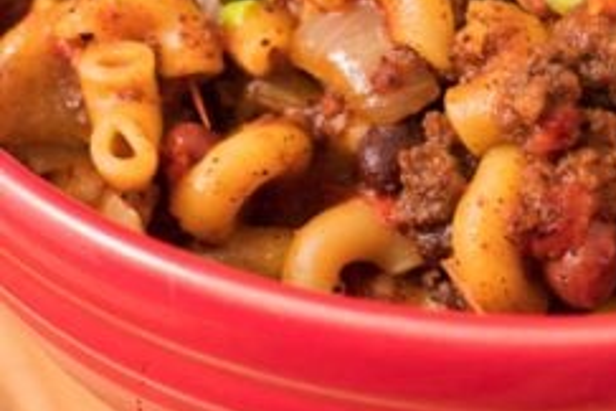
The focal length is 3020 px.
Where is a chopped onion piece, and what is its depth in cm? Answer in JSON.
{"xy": [361, 62], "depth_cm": 44.3}
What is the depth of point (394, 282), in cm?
44.1
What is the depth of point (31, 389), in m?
0.469
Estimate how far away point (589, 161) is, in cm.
41.7
